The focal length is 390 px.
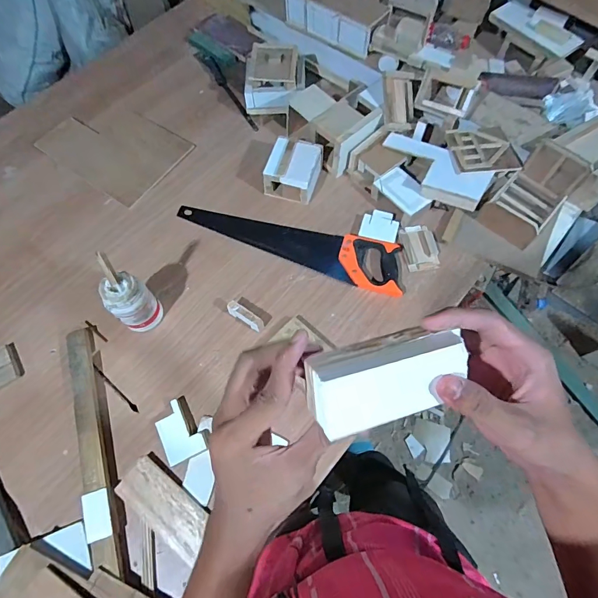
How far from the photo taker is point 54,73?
206.0cm

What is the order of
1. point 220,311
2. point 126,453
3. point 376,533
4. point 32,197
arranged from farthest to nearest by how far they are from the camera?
point 32,197, point 220,311, point 126,453, point 376,533

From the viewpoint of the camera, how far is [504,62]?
1.112 metres

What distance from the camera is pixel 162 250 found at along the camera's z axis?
2.820ft

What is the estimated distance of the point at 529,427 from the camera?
0.241 meters

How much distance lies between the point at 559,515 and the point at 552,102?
3.265ft

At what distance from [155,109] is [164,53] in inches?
9.97

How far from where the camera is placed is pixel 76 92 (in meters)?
1.100

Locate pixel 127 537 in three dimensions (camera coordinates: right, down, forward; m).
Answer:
(-0.286, 0.400, 0.631)

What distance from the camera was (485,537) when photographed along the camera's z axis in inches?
48.76

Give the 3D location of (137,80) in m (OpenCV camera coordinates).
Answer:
(-0.453, -0.611, 1.112)

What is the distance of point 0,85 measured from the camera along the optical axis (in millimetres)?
2055

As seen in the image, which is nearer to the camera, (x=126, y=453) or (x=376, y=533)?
(x=376, y=533)

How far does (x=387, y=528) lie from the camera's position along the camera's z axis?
48.5 centimetres

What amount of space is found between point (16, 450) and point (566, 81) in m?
1.494

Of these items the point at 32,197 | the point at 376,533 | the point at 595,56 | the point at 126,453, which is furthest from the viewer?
the point at 595,56

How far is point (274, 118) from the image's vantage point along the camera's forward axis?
1062 millimetres

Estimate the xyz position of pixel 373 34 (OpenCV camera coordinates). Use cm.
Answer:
(18.6, -65.5, 98.8)

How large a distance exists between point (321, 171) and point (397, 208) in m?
0.222

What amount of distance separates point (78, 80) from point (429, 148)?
3.259 ft

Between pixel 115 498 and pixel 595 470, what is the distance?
679mm

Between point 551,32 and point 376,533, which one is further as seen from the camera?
point 551,32
